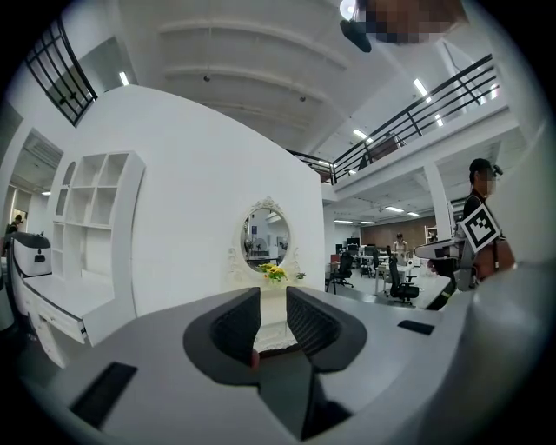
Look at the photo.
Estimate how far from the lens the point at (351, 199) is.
Roughly 369.7 cm from the viewpoint.
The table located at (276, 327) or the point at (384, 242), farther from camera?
Probably the point at (384, 242).
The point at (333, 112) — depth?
It's roughly 343.1 cm from the lens.
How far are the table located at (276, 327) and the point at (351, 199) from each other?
I'd say 407.1 cm.
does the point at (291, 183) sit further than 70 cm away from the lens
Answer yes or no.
yes
